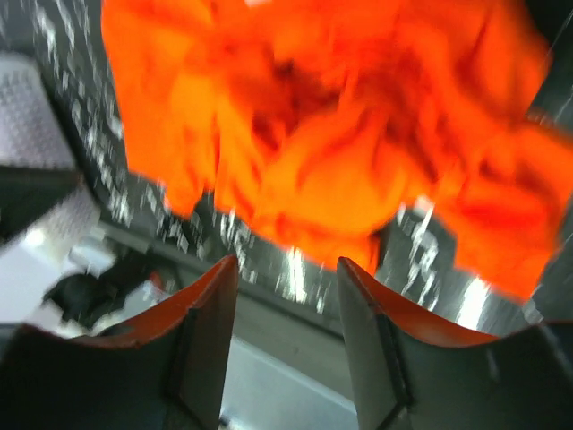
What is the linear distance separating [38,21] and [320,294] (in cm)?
47.9

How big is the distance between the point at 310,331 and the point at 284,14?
34.8cm

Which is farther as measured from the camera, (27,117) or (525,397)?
(27,117)

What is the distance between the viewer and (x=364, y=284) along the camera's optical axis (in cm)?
11.1

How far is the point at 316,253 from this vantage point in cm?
34.1

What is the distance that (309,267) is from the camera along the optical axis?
0.38 metres

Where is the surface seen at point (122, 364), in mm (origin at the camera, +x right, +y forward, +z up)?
(-24, 49, -20)

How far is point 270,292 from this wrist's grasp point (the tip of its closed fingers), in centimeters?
30.9

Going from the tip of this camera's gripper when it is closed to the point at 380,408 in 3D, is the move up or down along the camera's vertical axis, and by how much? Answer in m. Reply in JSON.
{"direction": "down", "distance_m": 0.025}

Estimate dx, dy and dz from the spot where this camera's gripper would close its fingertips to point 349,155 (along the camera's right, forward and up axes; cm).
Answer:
(3.6, 5.6, 5.6)

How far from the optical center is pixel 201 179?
1.272 feet

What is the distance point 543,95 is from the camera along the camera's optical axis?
0.19 m

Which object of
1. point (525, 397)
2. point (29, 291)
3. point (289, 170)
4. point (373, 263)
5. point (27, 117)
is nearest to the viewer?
point (525, 397)

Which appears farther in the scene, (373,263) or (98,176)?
(98,176)

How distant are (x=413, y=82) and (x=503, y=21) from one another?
0.05 m

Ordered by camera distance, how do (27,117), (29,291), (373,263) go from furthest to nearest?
(29,291) > (27,117) > (373,263)

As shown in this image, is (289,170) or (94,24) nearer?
(289,170)

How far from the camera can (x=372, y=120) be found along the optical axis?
195 millimetres

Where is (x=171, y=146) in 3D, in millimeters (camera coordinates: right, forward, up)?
(-134, 395, 82)

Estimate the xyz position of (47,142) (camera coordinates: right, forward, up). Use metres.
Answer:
(-0.362, 0.518, 0.113)

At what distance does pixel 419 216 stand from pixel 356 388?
0.626 ft

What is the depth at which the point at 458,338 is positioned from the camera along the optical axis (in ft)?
0.22

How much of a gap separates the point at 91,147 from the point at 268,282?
338mm

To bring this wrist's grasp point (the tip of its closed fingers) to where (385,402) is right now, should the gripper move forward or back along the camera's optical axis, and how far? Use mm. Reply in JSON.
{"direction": "back", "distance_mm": 72}

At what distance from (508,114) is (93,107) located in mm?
475

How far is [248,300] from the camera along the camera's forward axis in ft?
1.60

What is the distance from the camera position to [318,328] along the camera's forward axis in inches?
16.89
